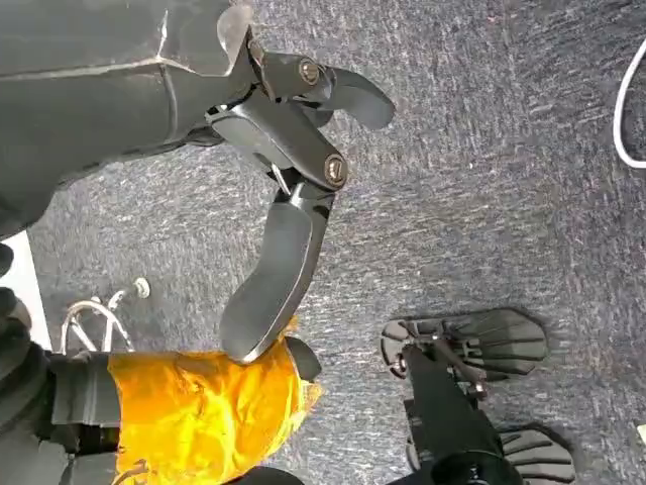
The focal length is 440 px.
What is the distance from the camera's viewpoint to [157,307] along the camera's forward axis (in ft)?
3.16

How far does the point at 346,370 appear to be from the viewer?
2.478 feet

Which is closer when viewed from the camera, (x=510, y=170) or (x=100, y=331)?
(x=510, y=170)

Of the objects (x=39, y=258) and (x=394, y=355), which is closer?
(x=394, y=355)

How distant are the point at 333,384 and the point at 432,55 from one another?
1.830 ft

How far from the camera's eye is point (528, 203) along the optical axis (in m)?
0.57

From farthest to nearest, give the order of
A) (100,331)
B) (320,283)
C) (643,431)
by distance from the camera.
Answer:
1. (100,331)
2. (320,283)
3. (643,431)

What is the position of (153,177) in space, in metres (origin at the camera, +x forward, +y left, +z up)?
(0.903, 0.350, 0.135)

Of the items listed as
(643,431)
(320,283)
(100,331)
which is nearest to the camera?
(643,431)

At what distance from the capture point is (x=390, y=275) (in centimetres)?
68.3

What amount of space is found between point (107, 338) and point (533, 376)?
0.90 m

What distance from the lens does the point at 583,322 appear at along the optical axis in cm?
55.6

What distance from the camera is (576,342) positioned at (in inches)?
22.24

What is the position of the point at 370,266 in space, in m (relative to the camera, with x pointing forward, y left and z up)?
(0.697, -0.077, -0.038)

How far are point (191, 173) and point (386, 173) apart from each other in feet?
1.32

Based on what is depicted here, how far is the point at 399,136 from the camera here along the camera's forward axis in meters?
0.64

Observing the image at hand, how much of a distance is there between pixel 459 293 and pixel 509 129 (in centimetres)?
23.6

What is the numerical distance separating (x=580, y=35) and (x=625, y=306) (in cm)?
33.4

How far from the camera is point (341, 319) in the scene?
0.74 meters

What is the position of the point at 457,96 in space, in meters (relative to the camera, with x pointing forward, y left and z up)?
(0.595, -0.184, 0.200)

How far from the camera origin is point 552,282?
1.862 feet

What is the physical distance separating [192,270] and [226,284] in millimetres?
91
